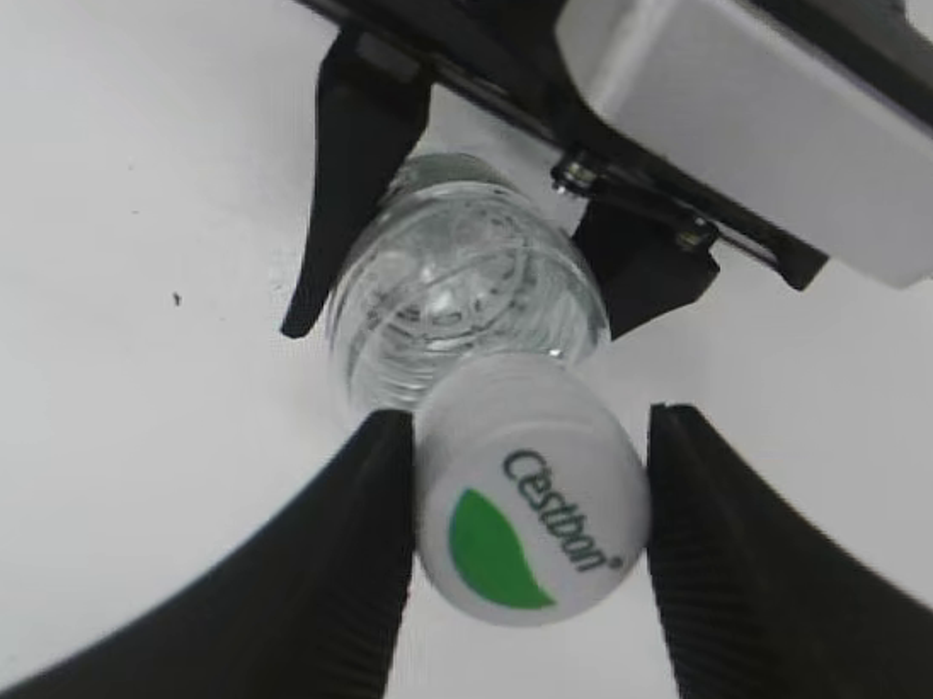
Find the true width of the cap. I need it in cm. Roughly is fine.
3 centimetres

